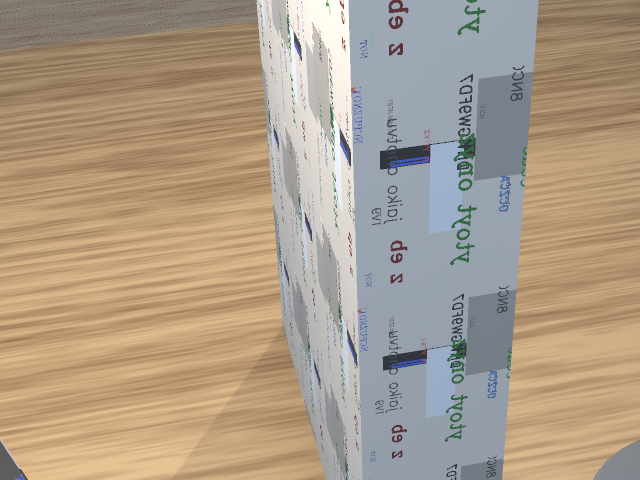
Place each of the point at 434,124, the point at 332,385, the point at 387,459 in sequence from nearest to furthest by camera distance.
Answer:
the point at 434,124, the point at 387,459, the point at 332,385

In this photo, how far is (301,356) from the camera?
1.701 feet

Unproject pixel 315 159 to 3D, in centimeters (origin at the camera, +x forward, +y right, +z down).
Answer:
(37.7, -0.2, -2.9)

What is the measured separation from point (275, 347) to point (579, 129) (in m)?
0.318

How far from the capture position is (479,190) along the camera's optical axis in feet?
1.052

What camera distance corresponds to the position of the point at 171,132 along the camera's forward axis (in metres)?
0.789

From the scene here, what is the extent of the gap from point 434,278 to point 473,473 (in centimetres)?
9.4

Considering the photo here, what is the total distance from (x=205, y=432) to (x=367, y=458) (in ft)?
0.548

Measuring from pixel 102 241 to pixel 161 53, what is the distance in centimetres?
29.0

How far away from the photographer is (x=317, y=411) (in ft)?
1.596

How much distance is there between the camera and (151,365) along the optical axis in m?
0.567

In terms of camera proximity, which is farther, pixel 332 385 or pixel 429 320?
pixel 332 385

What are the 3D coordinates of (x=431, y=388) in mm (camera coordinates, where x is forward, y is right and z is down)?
(362, 38, 51)

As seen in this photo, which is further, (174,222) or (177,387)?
(174,222)

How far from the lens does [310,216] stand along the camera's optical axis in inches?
16.23

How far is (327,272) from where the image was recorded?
0.389 meters

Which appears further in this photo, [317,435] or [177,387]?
[177,387]

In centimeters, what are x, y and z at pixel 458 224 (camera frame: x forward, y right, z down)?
(32.6, 4.3, -0.5)

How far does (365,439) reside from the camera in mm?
369

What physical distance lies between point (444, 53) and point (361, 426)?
13.9 cm

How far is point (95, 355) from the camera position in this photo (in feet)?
1.891

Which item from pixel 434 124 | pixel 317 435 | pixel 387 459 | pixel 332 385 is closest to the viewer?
pixel 434 124

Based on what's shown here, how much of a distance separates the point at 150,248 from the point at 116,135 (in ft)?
0.523
